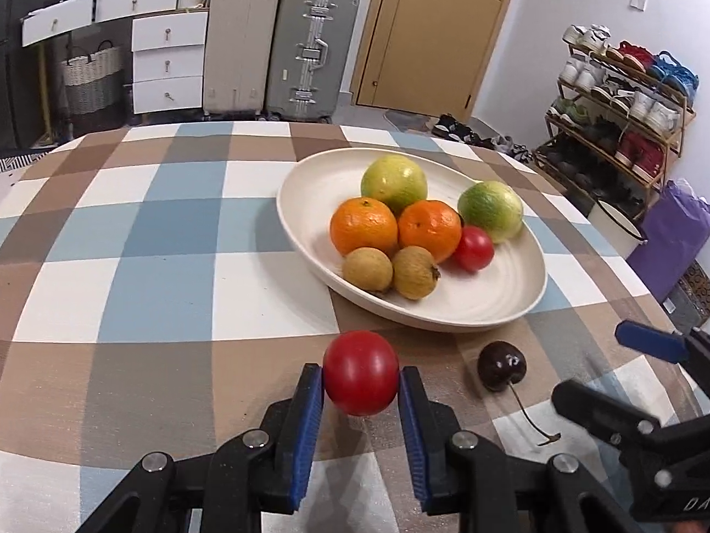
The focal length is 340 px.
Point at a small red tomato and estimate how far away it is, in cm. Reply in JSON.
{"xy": [361, 380], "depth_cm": 11.7}
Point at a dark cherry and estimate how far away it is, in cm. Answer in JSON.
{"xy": [501, 365], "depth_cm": 18.0}
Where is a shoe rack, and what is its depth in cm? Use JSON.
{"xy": [622, 108], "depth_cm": 104.1}
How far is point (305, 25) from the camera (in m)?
1.26
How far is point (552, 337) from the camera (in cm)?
23.6
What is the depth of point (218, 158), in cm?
31.4
